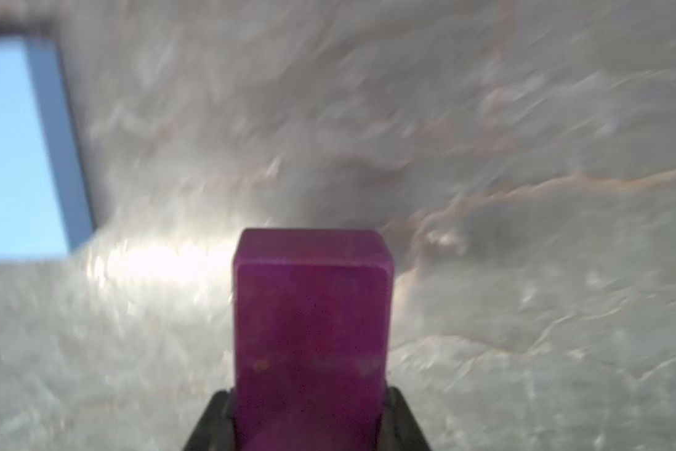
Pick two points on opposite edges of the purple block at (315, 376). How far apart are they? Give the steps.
Actual span ≈ 2.8 cm
Edges: (235, 376), (384, 377)
Span in the image = sqrt((384 - 235)^2 + (377 - 376)^2) = 149 px
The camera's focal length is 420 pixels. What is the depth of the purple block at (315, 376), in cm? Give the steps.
Distance = focal length * actual span / span in the image = 420 * 2.8 / 149 = 7.9 cm
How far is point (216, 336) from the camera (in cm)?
15.2
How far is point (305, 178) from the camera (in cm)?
13.4
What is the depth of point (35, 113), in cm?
12.1
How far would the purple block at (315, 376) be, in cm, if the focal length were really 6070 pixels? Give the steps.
Distance = focal length * actual span / span in the image = 6070 * 2.8 / 149 = 114.1 cm
